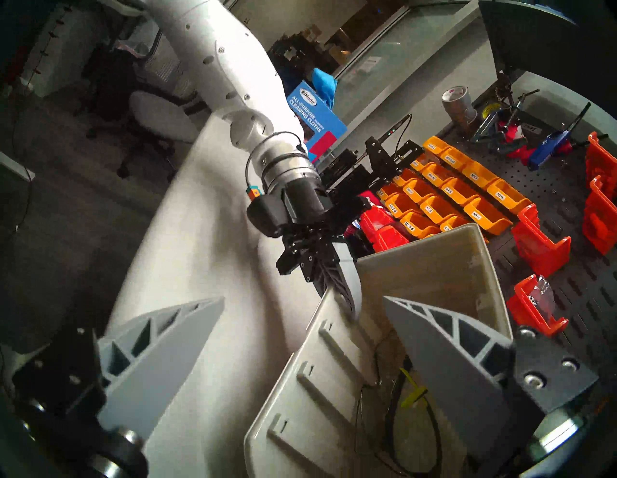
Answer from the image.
I'm trying to tell which is farther from the camera, the point at 368,142 or the point at 276,240. Answer: point at 368,142
Report the depth value at the point at 329,48. Answer in meters. A rough figure will do. Leave out the unit. Answer: 3.61
The point at 272,109 is how far from the camera (meters)? A rough figure will do. Leave out the unit. Answer: 0.30
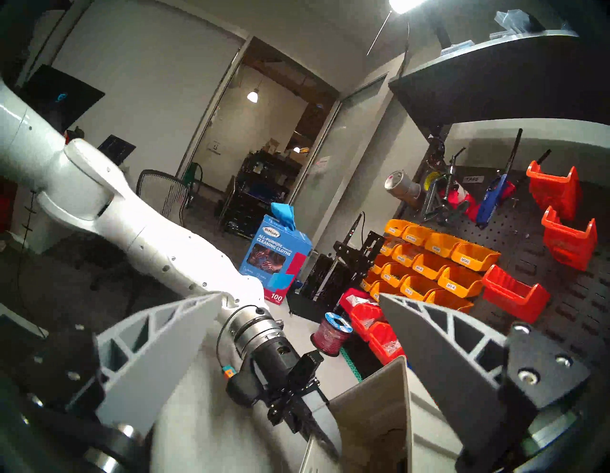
I'm trying to tell which is farther from the camera, the point at 406,126 or the point at 431,295. Answer: point at 406,126
Report the depth value at the point at 278,28. Answer in meters. A rough figure will do. Leave out the unit. Answer: 1.99
The point at 245,437 is how far from the camera (meters)? A rough figure will do. Leave out the unit. Answer: 0.30
